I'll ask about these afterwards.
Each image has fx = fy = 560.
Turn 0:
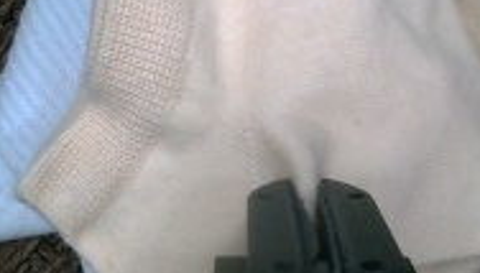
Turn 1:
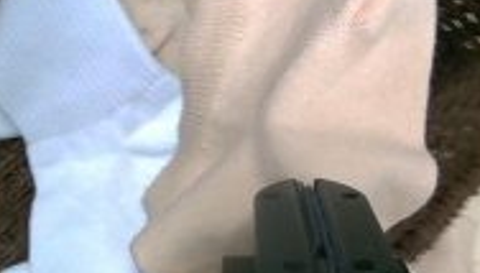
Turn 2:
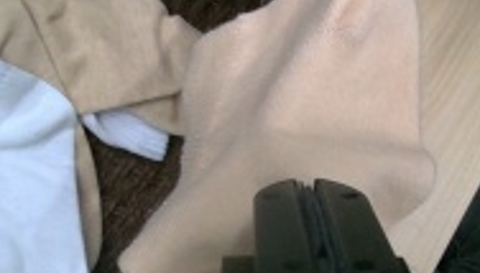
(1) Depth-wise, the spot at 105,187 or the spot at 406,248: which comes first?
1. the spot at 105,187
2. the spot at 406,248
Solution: 1
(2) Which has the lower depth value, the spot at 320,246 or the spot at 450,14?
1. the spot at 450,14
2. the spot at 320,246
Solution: 2
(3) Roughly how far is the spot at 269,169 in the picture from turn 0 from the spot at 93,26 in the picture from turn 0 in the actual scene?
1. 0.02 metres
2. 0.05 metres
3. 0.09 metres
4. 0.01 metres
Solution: 2
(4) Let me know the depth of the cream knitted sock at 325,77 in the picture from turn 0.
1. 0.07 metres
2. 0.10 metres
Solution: 2
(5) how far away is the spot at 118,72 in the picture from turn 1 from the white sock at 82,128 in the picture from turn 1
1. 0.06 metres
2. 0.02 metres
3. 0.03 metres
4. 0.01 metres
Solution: 3
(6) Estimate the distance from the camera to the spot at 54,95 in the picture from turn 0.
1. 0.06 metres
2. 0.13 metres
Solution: 2
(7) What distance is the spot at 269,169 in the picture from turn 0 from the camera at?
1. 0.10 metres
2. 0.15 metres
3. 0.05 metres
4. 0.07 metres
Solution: 1
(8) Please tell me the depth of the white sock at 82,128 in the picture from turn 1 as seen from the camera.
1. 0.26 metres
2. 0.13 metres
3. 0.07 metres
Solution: 1
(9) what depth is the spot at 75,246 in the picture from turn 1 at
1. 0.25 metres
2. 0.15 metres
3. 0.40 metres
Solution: 1
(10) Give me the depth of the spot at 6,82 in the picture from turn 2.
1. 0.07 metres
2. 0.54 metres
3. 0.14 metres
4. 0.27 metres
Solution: 4
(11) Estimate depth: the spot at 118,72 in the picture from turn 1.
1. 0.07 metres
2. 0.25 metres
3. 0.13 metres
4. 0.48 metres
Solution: 2
